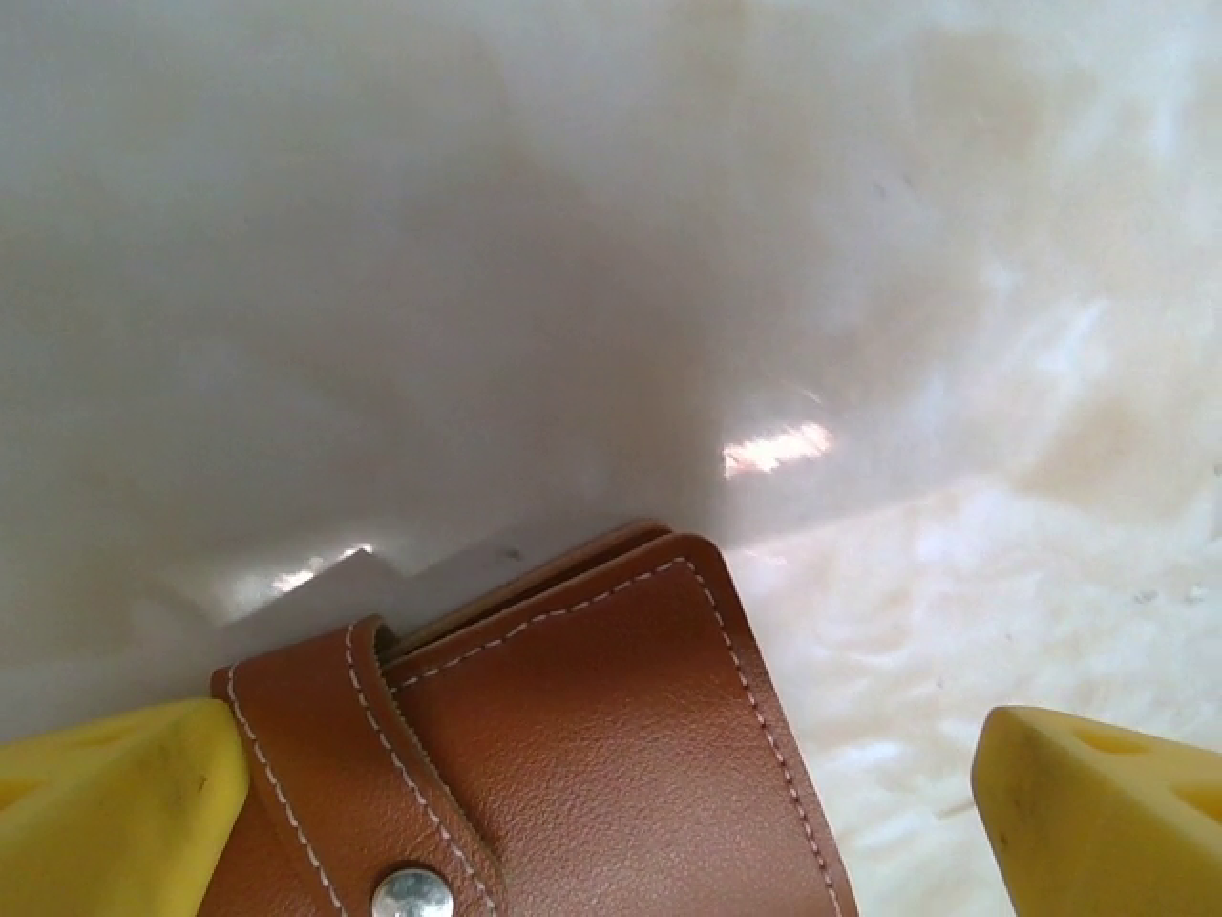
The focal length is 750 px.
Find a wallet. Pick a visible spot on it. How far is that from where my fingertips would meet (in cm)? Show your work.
Where the fingertips would meet: pixel (604, 739), depth ≈ 9.4 cm
Wallet: pixel (569, 746), depth ≈ 9.3 cm
Forward = object depth − fingertip depth = 9.3 − 9.4 = -0.1 cm
Right of the fingertips ≈ -0.4 cm
Down from the fingertips ≈ 0.1 cm
Straight-line distance = √(forward² + right² + down²) = √((-0.1)² + (-0.4)² + 0.1²) = 0.4 cm
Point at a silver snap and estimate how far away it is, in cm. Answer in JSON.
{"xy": [430, 889], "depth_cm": 8.7}
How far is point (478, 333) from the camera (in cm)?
9.2
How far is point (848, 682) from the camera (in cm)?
13.6
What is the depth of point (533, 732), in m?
0.092
